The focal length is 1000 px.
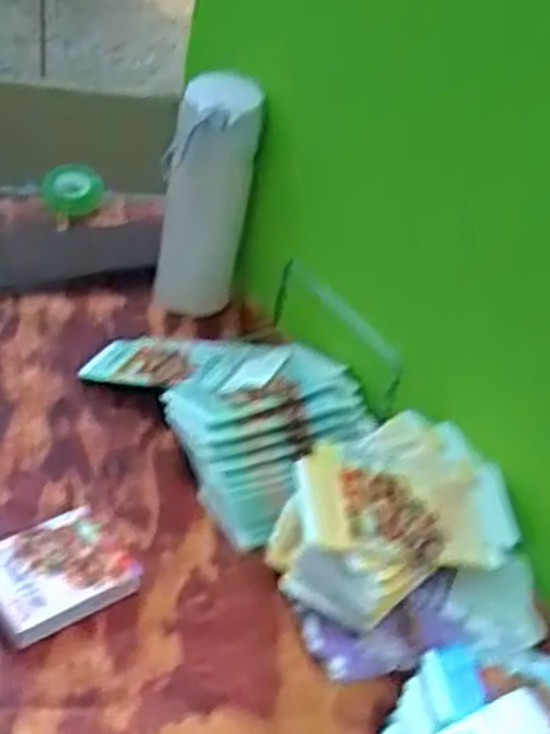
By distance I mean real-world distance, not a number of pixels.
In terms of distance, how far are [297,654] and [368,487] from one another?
115 mm

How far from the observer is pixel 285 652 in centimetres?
63.0

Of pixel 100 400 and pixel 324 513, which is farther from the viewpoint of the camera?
pixel 100 400

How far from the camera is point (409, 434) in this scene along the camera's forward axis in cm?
70.2

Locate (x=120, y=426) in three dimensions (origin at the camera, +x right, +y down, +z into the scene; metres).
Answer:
(-0.119, 0.046, 0.764)

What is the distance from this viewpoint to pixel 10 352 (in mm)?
803

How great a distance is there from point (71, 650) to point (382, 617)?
0.641ft

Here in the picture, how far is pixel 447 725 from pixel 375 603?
0.08m

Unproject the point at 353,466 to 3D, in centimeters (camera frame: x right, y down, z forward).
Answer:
(4.9, 6.4, 64.7)

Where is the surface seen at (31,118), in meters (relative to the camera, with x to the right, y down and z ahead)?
(-0.329, -0.333, 1.349)

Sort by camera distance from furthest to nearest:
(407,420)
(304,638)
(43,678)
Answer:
(407,420) > (304,638) > (43,678)

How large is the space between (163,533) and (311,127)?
0.52 m

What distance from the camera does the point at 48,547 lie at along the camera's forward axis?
622mm

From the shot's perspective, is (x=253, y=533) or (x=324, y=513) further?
(x=253, y=533)

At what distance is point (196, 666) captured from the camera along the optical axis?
1.996 ft

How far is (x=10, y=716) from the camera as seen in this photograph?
55.2 cm

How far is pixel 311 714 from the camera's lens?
598 millimetres

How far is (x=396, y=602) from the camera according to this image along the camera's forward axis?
2.065ft

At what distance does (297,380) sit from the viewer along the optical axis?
0.78m

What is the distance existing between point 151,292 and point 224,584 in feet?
1.02

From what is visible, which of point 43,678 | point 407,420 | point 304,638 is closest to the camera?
point 43,678

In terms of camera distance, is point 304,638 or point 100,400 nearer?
point 304,638

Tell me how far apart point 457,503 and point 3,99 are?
0.95 m
